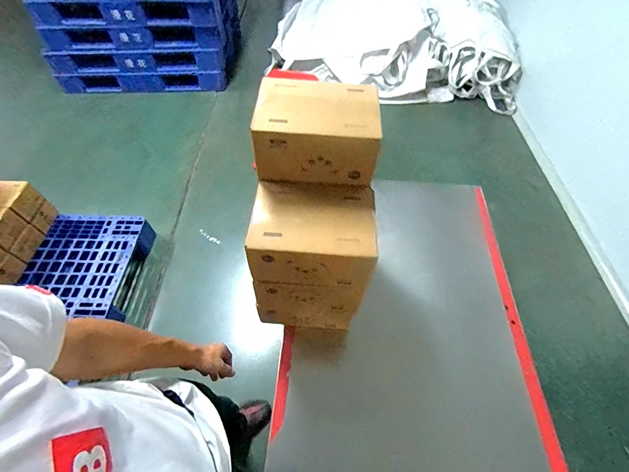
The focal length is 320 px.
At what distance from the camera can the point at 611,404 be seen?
4.388 feet

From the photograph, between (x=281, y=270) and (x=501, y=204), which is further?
(x=501, y=204)

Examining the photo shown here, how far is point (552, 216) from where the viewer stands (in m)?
1.986

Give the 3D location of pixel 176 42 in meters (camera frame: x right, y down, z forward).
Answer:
(-0.949, -1.330, 2.191)

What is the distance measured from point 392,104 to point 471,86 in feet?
1.841

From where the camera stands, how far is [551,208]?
2008 mm

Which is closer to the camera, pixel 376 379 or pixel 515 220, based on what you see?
pixel 376 379

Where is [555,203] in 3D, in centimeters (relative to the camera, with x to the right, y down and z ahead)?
(151.5, -20.3, 200.2)

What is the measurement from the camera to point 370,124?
1.764ft

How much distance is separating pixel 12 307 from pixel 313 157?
1.427 feet

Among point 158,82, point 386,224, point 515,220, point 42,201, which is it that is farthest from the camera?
point 158,82

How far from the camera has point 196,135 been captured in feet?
7.965

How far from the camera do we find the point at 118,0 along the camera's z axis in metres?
2.037

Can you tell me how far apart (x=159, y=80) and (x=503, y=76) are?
8.186ft

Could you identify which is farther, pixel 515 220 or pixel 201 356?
pixel 515 220

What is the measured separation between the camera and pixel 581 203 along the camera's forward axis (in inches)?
81.03

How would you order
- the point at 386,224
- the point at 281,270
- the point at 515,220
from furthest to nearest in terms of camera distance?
the point at 515,220, the point at 386,224, the point at 281,270

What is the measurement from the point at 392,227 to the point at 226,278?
103.3 centimetres

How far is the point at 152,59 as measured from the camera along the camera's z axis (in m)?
2.270

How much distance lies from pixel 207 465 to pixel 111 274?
1.273m

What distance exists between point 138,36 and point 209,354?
8.028ft

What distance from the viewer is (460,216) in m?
0.963

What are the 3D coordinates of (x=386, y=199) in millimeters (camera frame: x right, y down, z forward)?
(235, -119, 1040)
